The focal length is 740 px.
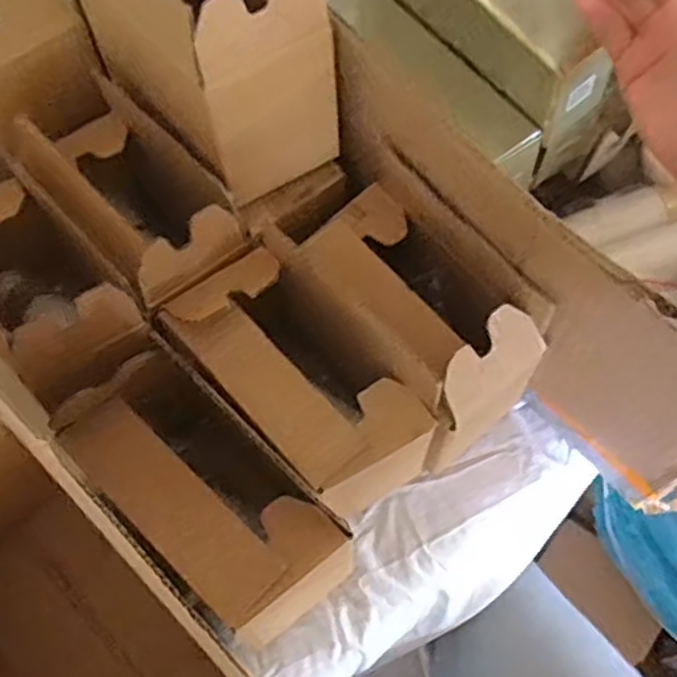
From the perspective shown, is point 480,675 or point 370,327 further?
point 480,675

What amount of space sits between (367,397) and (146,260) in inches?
6.82

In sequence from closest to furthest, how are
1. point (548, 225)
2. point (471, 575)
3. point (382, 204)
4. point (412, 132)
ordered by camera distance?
point (548, 225)
point (412, 132)
point (382, 204)
point (471, 575)

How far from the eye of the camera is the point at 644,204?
0.57m

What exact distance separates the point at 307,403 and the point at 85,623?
0.23m

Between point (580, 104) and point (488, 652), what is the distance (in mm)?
434

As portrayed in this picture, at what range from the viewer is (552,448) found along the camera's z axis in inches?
23.51

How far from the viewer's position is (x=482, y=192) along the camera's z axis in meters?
0.47

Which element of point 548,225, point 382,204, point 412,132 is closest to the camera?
point 548,225

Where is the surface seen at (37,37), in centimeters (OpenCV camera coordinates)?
(-23.4, -23.2, 59.1)

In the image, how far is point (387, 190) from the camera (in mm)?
551

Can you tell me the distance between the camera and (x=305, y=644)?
1.723 ft

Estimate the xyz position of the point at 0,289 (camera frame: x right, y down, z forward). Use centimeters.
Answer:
(-29.0, -4.1, 63.3)

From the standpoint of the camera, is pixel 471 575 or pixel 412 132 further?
pixel 471 575

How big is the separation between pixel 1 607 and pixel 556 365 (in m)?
0.43

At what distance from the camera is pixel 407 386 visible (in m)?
0.48

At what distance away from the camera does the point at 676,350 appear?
1.329 ft

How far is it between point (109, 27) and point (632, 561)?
2.454 ft

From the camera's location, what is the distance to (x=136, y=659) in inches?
20.44

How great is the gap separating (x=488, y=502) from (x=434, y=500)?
44 mm

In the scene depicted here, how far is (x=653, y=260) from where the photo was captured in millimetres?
562

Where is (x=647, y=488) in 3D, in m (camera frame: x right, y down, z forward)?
(0.225, 0.110, 0.535)

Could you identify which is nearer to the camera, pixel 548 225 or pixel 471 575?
pixel 548 225
